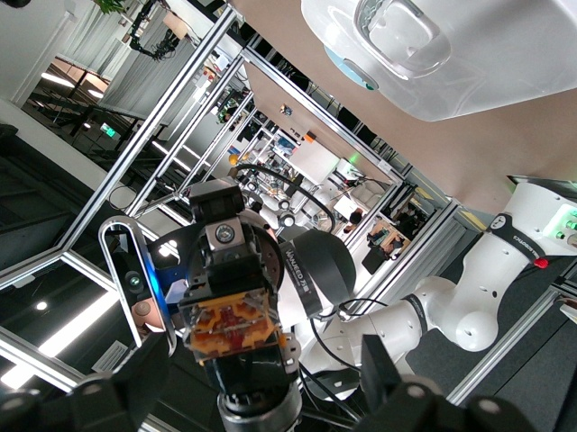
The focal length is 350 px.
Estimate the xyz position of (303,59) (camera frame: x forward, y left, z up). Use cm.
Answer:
(119.4, -4.3, 54.3)

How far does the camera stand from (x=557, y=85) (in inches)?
9.91

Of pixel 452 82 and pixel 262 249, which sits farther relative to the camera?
pixel 452 82

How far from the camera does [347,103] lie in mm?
1307

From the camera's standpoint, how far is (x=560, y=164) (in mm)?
646

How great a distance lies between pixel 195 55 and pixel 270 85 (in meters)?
1.12

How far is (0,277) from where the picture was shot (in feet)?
3.90

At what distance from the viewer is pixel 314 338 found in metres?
0.64

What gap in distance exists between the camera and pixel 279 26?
3.503 ft

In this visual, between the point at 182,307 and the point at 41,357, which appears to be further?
the point at 41,357

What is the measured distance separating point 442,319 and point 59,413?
0.80 metres

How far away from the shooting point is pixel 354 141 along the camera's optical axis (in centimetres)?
215.1

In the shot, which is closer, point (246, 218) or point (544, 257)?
point (246, 218)

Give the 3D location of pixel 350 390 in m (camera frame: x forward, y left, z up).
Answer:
(0.641, -0.110, -0.320)

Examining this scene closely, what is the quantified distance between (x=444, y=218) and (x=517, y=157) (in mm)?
876

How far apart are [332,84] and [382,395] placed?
4.037ft

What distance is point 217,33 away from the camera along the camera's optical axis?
1.27 metres

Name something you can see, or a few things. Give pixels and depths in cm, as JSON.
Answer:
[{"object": "switch", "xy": [361, 74], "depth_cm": 48.6}]
